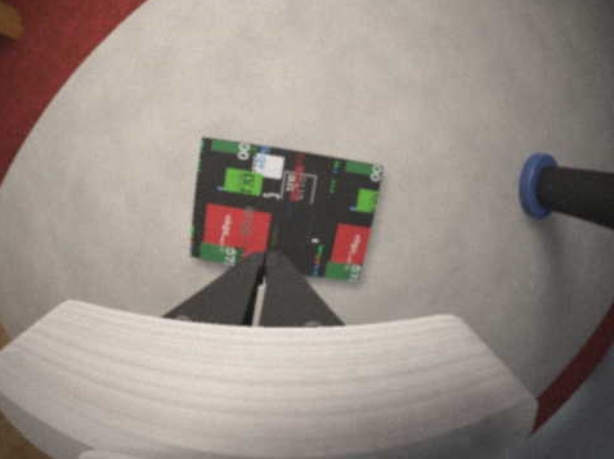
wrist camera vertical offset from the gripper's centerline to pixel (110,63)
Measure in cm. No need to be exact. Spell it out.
up by sixteen centimetres
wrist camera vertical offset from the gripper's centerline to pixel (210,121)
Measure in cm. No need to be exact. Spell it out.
up by nine centimetres
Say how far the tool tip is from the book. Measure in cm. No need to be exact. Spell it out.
twelve centimetres
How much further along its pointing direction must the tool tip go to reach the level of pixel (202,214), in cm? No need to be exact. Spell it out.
eleven centimetres
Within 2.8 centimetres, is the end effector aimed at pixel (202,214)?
nope
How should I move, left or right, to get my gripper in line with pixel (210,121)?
left
